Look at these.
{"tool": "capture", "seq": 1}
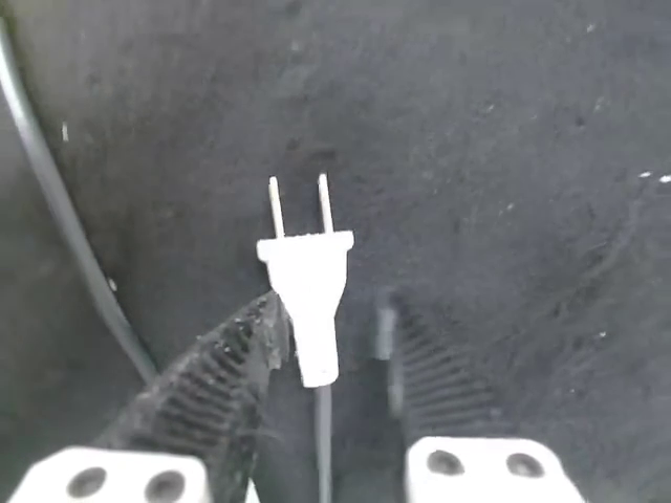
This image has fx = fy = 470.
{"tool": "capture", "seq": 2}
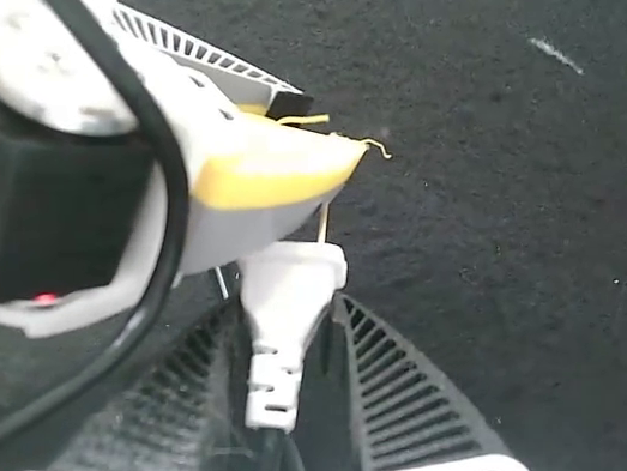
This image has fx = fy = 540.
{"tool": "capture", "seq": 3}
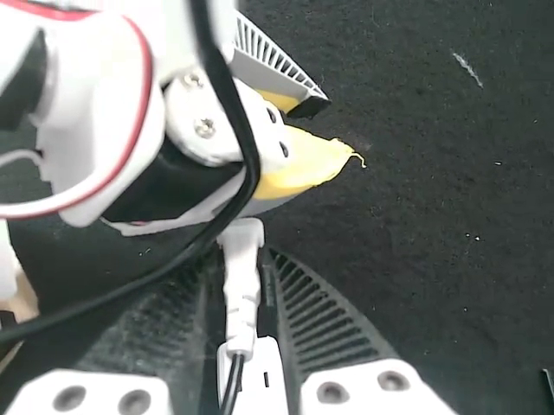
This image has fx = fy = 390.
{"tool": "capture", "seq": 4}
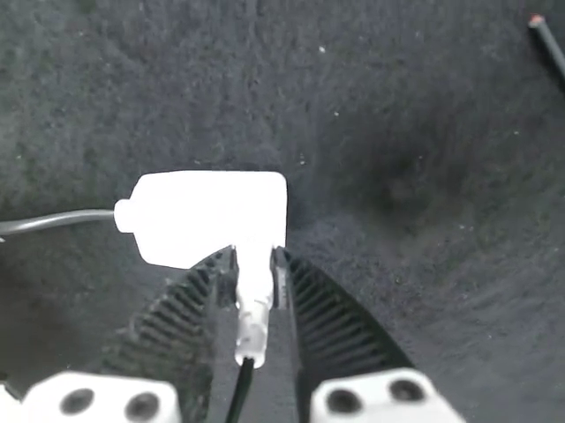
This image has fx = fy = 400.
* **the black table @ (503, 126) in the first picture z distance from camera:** 5 inches
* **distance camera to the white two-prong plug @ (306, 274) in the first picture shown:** 5 inches
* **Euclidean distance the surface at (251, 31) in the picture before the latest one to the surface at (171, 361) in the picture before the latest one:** 4 inches
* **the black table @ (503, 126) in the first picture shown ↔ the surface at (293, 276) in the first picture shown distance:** 3 inches
